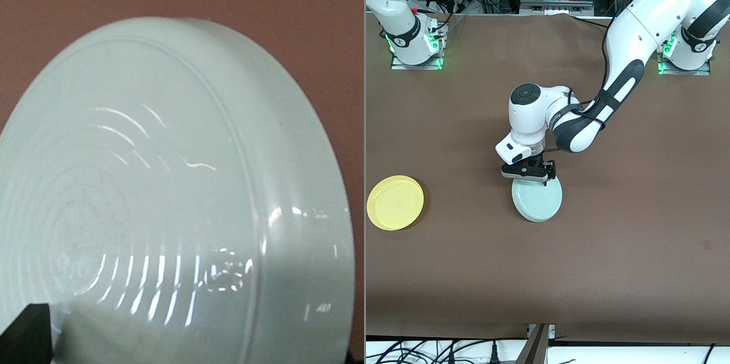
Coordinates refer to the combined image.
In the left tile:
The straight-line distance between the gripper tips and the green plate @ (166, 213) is 59 mm.
